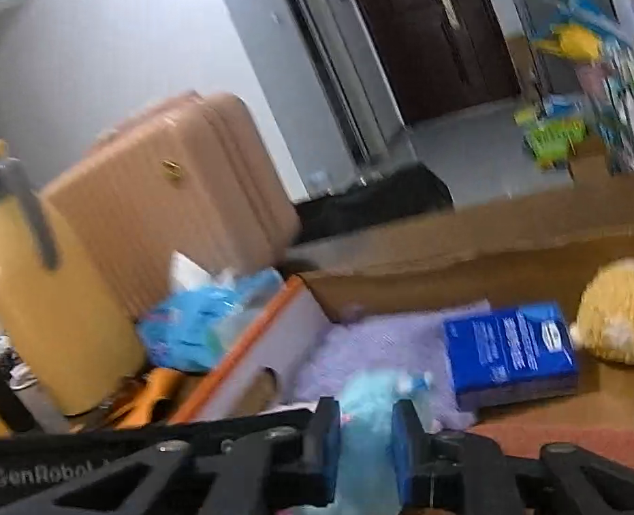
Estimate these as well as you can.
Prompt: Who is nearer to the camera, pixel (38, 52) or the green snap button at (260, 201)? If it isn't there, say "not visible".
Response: not visible

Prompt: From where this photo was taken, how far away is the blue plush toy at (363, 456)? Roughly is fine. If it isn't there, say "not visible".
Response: Roughly 13 cm from the viewpoint.

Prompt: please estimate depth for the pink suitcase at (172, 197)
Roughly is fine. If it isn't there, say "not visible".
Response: It's roughly 54 cm from the lens.

